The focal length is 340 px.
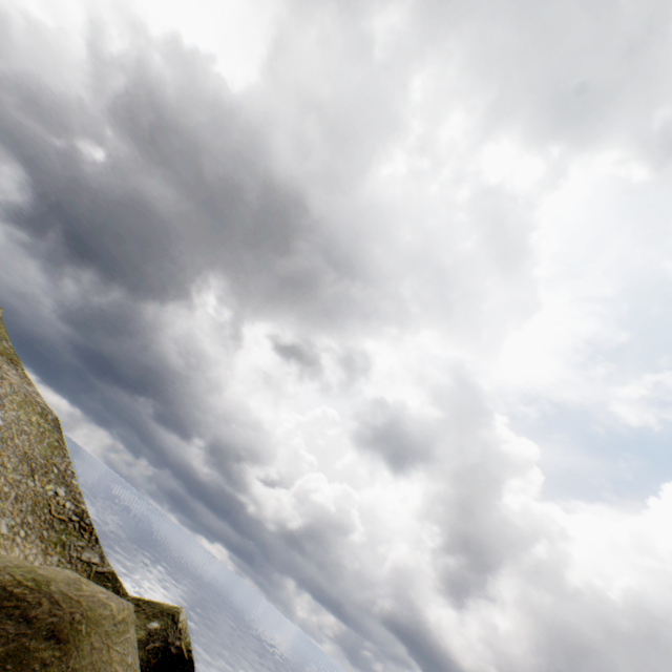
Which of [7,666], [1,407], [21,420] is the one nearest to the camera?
[7,666]

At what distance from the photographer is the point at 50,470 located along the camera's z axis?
37.3 metres

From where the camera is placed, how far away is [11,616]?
12.1 metres

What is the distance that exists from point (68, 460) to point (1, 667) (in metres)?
38.0

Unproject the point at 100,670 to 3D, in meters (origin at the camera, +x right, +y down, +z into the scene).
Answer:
(-9.10, 12.91, 12.97)

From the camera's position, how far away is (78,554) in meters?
33.0

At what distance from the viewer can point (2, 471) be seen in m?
30.4

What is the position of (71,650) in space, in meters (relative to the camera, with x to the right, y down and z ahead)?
(-9.63, 11.47, 12.26)

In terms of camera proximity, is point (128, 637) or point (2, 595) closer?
point (2, 595)

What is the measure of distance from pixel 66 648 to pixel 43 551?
26.0 m

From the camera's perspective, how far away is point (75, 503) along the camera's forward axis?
3697 centimetres

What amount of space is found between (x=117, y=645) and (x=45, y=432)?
122 feet

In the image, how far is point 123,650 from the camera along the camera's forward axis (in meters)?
14.4

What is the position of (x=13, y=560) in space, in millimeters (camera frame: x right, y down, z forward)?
(-15976, 11092, 16625)

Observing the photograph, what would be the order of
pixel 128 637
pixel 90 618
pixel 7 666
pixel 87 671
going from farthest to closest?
1. pixel 128 637
2. pixel 90 618
3. pixel 87 671
4. pixel 7 666

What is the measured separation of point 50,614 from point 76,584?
3.11 metres

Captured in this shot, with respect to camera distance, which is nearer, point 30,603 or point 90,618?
point 30,603

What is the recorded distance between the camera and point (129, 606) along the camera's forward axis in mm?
16203

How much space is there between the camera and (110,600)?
1548 centimetres

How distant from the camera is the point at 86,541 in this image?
114ft

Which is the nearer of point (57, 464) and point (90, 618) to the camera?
point (90, 618)

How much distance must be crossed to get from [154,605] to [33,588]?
2411cm

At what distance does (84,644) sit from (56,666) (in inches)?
51.5
